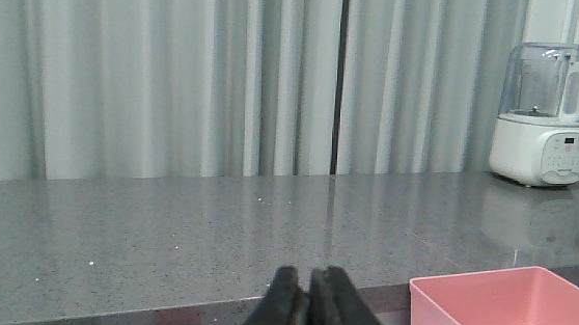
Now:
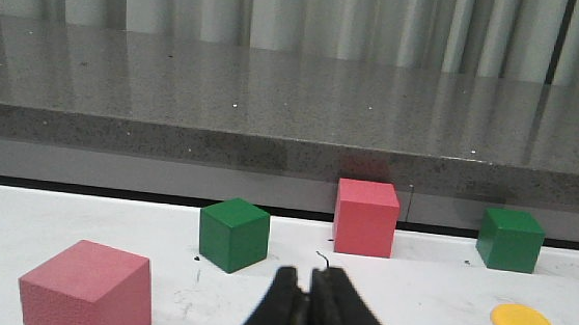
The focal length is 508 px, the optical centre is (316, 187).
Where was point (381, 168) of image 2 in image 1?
[191, 320]
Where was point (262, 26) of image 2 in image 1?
[58, 157]
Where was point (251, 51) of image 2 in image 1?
[49, 186]
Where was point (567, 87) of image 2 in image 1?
[349, 175]
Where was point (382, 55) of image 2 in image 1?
[187, 167]
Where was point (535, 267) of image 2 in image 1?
out of view
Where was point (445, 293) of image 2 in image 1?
out of view
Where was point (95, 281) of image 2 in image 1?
out of view
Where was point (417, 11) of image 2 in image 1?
[212, 128]
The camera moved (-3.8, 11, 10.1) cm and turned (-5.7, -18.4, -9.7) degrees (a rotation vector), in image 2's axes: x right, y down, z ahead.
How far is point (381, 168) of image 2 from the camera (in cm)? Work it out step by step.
Same point in image 1: (191, 320)
Lens distortion: small
With the camera's turn undone = (191, 320) rotated by (5.7, 18.4, 9.7) degrees = (341, 256)
Disparity in y = 256 − 168 = 88 px
Pixels from centre = 256 − 187 = 69 px
Depth = (focal length × move down − pixels from centre × move ahead) / disparity = (508 × 11 − 69 × 10.1) / 88 = (5588 − 696.9) / 88 = 4891.1 / 88 = 55.6 cm
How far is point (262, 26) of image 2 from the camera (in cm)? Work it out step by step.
Same point in image 1: (58, 157)
Lens distortion: small
With the camera's turn undone = (58, 157) rotated by (5.7, 18.4, 9.7) degrees = (249, 85)
Disparity in y = 85 − 26 = 59 px
Pixels from centre = 85 − 187 = -102 px
Depth = (focal length × move down − pixels from centre × move ahead) / disparity = (508 × 11 − (-102) × 10.1) / 59 = (5588 − (-1030.2)) / 59 = 6618.2 / 59 = 112.2 cm
